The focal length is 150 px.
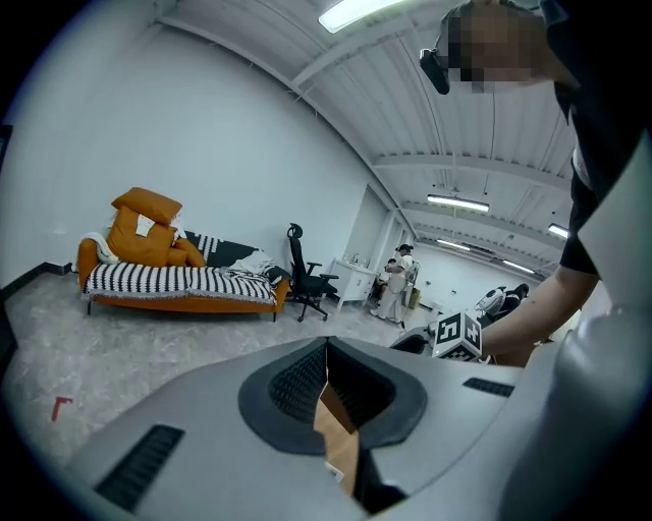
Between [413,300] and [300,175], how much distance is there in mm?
4780

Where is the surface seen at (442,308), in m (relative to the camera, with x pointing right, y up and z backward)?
(4.045, -1.594, -4.378)

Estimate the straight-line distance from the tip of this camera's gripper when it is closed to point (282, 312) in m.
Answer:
1.858

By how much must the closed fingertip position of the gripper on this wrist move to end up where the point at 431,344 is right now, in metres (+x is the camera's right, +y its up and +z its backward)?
(0.201, -0.107, -0.133)

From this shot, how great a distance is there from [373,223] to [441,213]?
5.695 ft

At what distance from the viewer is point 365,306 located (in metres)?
3.281

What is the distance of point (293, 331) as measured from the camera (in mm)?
1511

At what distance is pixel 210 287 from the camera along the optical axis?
0.997 m

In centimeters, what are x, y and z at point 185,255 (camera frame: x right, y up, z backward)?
(-119.5, 5.5, -107.4)

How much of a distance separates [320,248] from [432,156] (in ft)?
7.673

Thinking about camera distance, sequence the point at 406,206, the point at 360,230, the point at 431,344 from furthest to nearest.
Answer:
the point at 406,206 > the point at 360,230 > the point at 431,344

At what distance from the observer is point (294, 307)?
6.769 feet

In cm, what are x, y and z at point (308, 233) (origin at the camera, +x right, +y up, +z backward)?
(-23.4, 43.0, -226.8)

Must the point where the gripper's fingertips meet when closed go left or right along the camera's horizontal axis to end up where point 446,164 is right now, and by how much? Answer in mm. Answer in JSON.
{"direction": "right", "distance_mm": 1759}

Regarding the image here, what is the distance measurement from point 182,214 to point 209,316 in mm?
1021

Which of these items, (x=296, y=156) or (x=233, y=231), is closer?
(x=233, y=231)

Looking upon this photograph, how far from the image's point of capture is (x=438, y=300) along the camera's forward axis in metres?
4.506

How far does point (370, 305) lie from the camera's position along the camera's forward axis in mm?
3462

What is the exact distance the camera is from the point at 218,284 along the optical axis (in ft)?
3.533

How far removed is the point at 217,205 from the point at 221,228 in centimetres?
25.2

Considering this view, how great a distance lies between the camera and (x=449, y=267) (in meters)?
4.416

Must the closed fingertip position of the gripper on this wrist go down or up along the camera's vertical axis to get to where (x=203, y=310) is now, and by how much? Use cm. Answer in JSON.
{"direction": "down", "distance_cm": 31.4}

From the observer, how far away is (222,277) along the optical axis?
3.922ft

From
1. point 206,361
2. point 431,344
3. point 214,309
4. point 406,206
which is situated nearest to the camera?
point 431,344

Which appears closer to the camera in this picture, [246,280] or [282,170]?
[246,280]

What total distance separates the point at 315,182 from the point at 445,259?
16.710 ft

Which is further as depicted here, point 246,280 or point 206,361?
point 246,280
